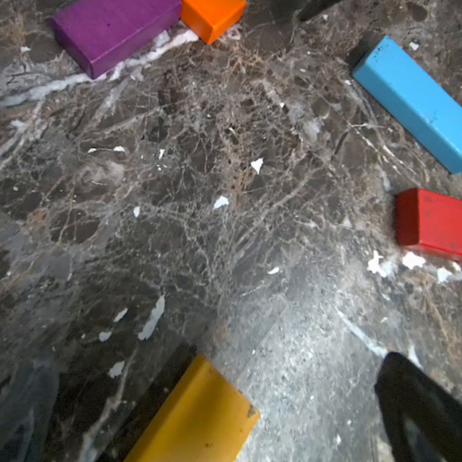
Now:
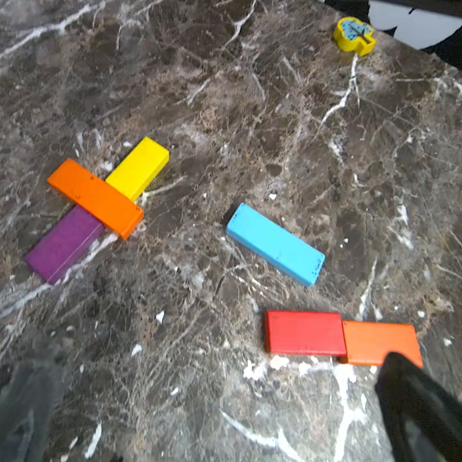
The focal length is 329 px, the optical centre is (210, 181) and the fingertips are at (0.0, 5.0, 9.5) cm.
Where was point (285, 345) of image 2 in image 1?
[437, 239]
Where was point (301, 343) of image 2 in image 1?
[457, 240]
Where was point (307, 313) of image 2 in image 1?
out of view
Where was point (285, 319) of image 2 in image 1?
[440, 205]
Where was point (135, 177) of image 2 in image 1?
out of view
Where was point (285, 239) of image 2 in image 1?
[444, 102]
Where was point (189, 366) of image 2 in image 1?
[296, 241]
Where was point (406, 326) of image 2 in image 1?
out of view
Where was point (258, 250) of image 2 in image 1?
[403, 107]
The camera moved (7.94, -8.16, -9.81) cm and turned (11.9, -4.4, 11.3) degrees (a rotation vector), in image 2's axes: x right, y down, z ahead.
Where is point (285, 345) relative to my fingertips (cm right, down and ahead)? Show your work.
Same point in image 1: (437, 239)
Lens distortion: small
Without the rotation = (437, 239) rotated by (-11.9, 4.4, -11.3) degrees = (504, 264)
Parallax in x = 504 − 285 = 219 px
Pixels from centre = 504 − 210 = 294 px
Depth = (focal length × move right − pixels from centre × move ahead) ÷ parallax = (329 × 7.94 − 294 × (-9.81)) ÷ 219 = (2612.26 − (-2884.14)) ÷ 219 = 5496.4 ÷ 219 = 25.1 cm
Right of the camera ≈ 5.8 cm
Down from the camera ≈ 11.7 cm
Offset = (right, down, depth) − fingertips = (5.8, 11.7, 25.1) − (0.0, 5.0, 9.5) = (5.8, 6.7, 15.6) cm
Between the fingers? no
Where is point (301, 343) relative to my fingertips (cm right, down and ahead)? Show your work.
Same point in image 1: (457, 240)
Lens distortion: small
Without the rotation = (457, 240) rotated by (-11.9, 4.4, -11.3) degrees = (527, 261)
Parallax in x = 527 − 301 = 226 px
Pixels from centre = 527 − 210 = 317 px
Depth = (focal length × move right − pixels from centre × move ahead) ÷ parallax = (329 × 7.94 − 317 × (-9.81)) ÷ 226 = (2612.26 − (-3109.77)) ÷ 226 = 5722.03 ÷ 226 = 25.3 cm
Right of the camera ≈ 7.0 cm
Down from the camera ≈ 11.6 cm
Offset = (right, down, depth) − fingertips = (7.0, 11.6, 25.3) − (0.0, 5.0, 9.5) = (7.0, 6.6, 15.8) cm
Between the fingers? no
